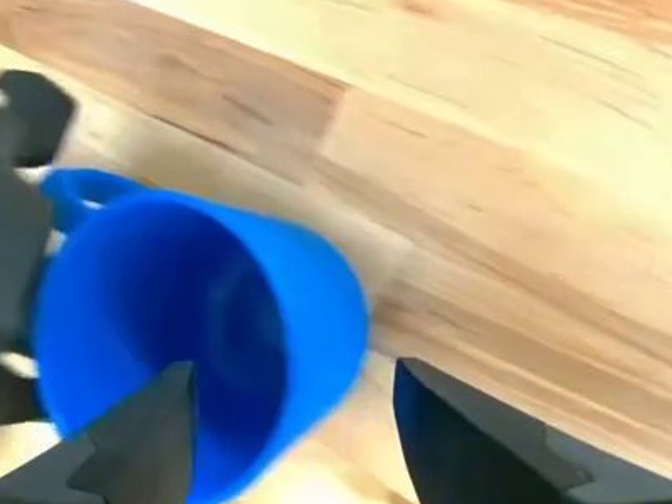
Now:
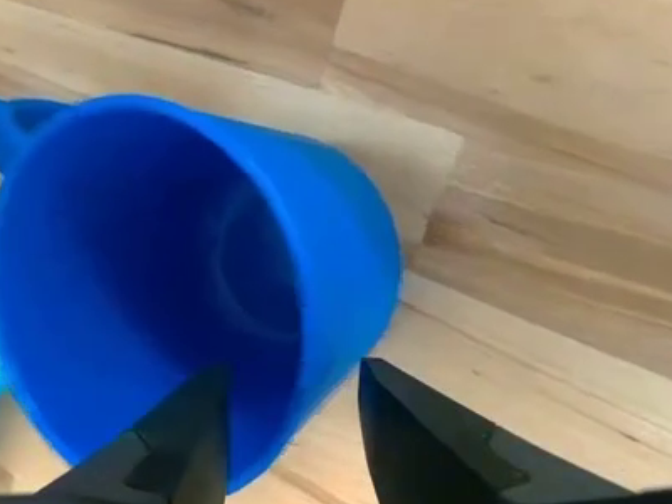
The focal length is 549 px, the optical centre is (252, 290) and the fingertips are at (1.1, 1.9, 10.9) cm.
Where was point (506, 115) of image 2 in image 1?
[446, 229]
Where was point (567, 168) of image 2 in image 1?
[486, 277]
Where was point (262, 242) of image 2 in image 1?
[253, 309]
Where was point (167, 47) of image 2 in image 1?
[181, 131]
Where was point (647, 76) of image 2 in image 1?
[549, 219]
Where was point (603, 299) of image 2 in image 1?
[505, 383]
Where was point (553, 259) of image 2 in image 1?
[471, 347]
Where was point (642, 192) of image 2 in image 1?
[539, 303]
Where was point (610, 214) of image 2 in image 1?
[516, 317]
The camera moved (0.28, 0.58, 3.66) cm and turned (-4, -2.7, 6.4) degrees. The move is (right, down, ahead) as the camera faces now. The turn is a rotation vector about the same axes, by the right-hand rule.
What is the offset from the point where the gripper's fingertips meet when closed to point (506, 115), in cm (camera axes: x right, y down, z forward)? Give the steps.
Same point in image 1: (446, 229)
Lens distortion: small
Corrected for the turn = (446, 229) rotated by (4, 2.7, -6.4) degrees = (468, 165)
Parallax in y = 165 - 115 = 50 px
Pixels from centre = 165 - 290 = -125 px
Depth = (focal length * move down - pixels from centre * move ahead) / parallax = (549 * 0.58 - (-125) * 3.66) / 50 = (318.42 - (-457.5)) / 50 = 775.92 / 50 = 15.5 cm
Right of the camera = (x - centre x) * depth / focal length = (506 - 252) * 15.5 / 549 = 7.2 cm
Down from the camera = (y - centre y) * depth / focal length = (115 - 290) * 15.5 / 549 = -4.9 cm
From the fingertips = (right, down, depth) - fingertips = (7.2, -4.9, 15.5) - (1.1, 1.9, 10.9) = (6.1, -6.8, 4.6) cm
Is that point where the fingertips would close? no
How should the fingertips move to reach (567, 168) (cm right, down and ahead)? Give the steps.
Same point in image 1: (486, 277)
Lens distortion: small
Corrected for the turn = (486, 277) rotated by (4, 2.7, -6.4) degrees = (513, 210)
Parallax in x = 513 - 567 = -54 px
Pixels from centre = 513 - 252 = 261 px
Depth = (focal length * move right - pixels from centre * move ahead) / parallax = (549 * 0.28 - 261 * 3.66) / (-54) = (153.72 - 955.26) / (-54) = -801.54 / (-54) = 14.8 cm
Right of the camera = (x - centre x) * depth / focal length = (567 - 252) * 14.8 / 549 = 8.5 cm
Down from the camera = (y - centre y) * depth / focal length = (168 - 290) * 14.8 / 549 = -3.3 cm
From the fingertips = (right, down, depth) - fingertips = (8.5, -3.3, 14.8) - (1.1, 1.9, 10.9) = (7.4, -5.2, 3.9) cm
Is that point where the fingertips would close? no
